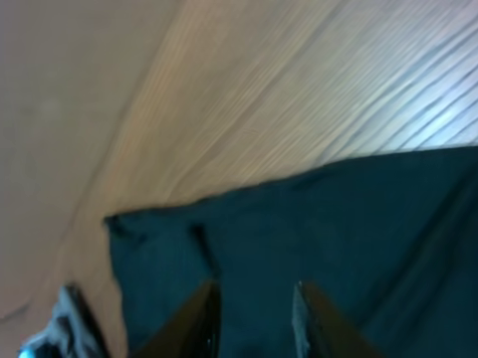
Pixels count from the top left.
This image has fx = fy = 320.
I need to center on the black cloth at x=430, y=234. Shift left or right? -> right
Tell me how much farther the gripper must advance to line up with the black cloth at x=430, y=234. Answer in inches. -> 5.4
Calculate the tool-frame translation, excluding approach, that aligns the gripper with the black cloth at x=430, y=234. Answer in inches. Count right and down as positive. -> (5.3, 2.8)
